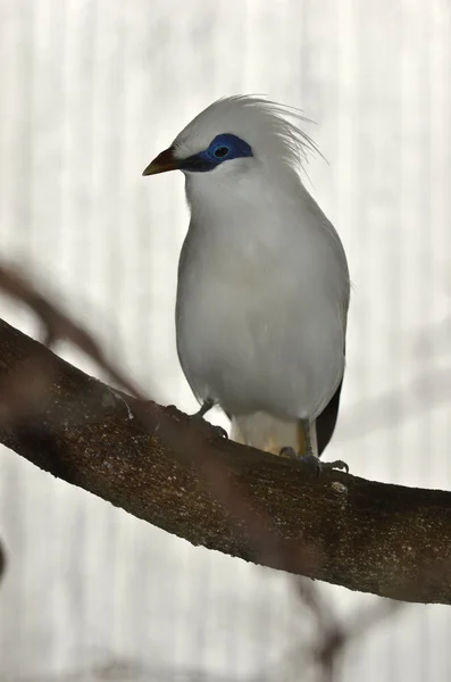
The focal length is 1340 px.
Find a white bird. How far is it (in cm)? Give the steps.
Position in the image: (259, 276)
Endpoints: (232, 99), (286, 450)
Size in pixels = sqrt((286 - 232)^2 + (450 - 99)^2) = 355 px
True size: about 14.5 cm
Depth = focal length * true size / size in pixels = 1340 * 14.5 / 355 = 54.7 cm
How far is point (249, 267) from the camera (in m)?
0.533
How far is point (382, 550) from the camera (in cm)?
46.2
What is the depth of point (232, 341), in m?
0.550
